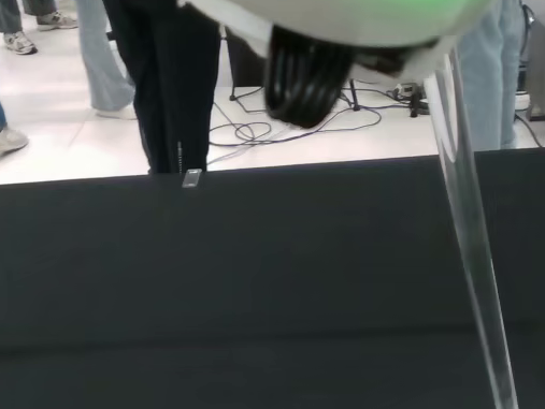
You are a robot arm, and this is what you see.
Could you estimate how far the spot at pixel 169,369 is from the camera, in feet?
1.9
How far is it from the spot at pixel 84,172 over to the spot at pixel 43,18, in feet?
5.8
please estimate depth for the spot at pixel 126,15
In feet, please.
5.5
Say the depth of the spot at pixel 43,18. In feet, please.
12.6
